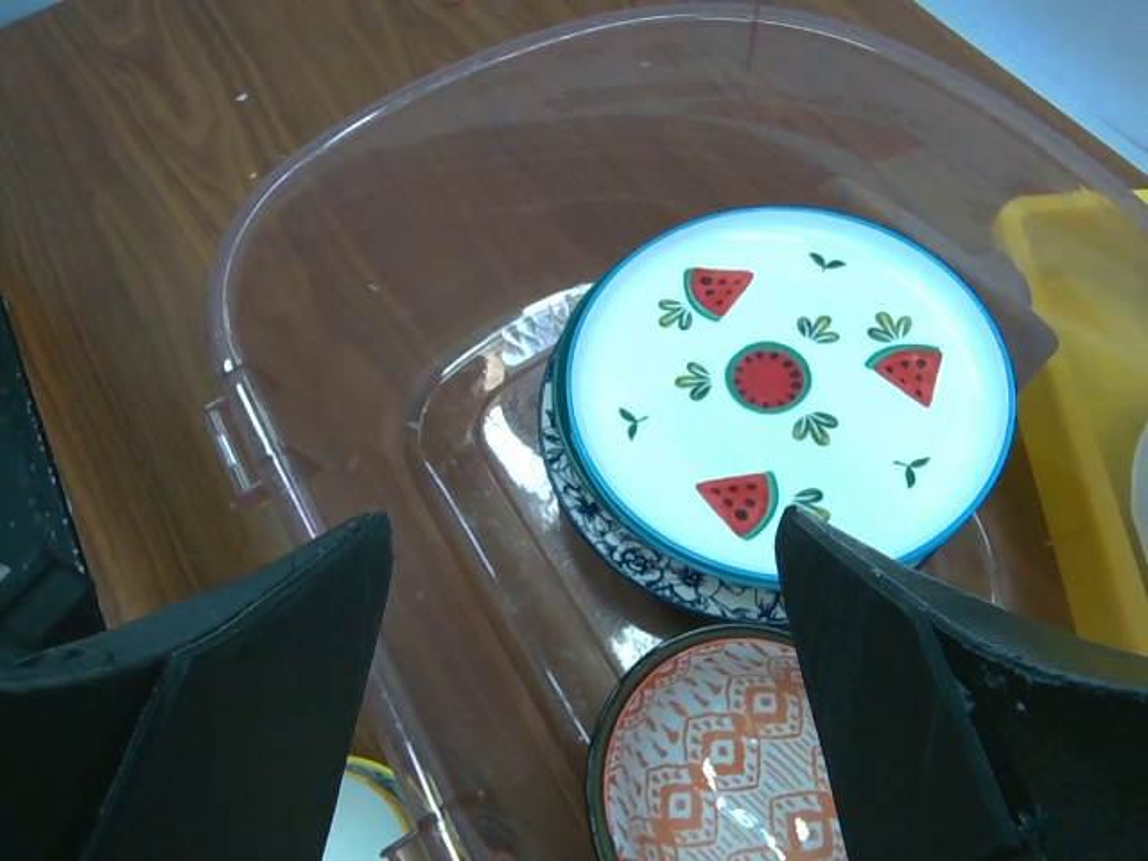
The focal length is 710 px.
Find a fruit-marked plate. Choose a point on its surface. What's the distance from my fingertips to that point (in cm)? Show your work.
Where the fingertips would meet: pixel (581, 526), depth: about 14.9 cm
Fruit-marked plate: pixel (775, 357), depth: about 35.0 cm
Forward = object depth - fingertip depth = 35.0 - 14.9 = 20.1 cm
Right of the fingertips: about 9.4 cm
Down from the fingertips: about -5.9 cm
Total distance = sqrt(forward^2 + right^2 + down^2) = sqrt(20.1^2 + 9.4^2 + (-5.9)^2) = 23.0 cm
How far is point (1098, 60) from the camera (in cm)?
49.0
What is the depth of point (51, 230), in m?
0.518
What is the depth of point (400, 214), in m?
0.354
